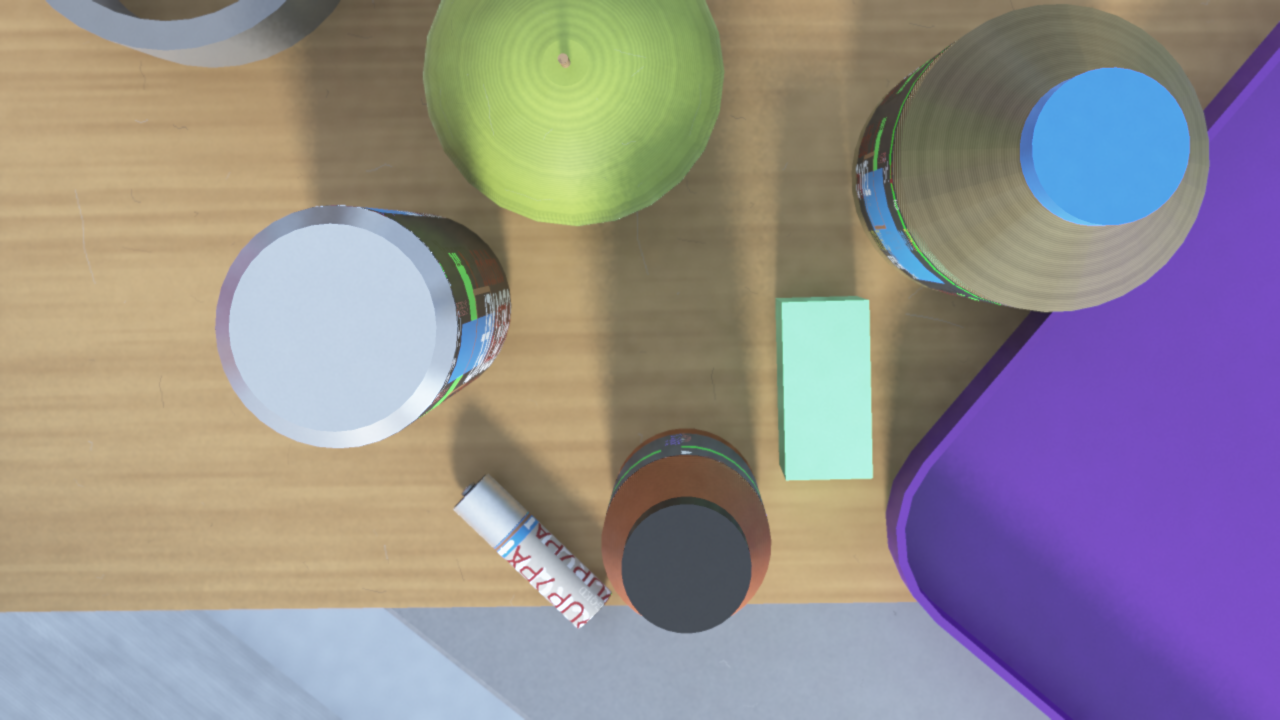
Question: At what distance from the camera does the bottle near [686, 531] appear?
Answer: 42.1 centimetres.

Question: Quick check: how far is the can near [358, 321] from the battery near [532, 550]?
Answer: 14.2 centimetres.

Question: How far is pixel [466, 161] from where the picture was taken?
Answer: 47.3 centimetres.

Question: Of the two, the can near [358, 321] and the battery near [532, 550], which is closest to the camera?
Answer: The can.

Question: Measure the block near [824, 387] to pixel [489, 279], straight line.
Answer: 9.4 centimetres.

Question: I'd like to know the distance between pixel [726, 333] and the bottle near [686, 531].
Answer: 11.8 centimetres.

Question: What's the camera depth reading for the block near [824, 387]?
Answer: 49.3 centimetres.

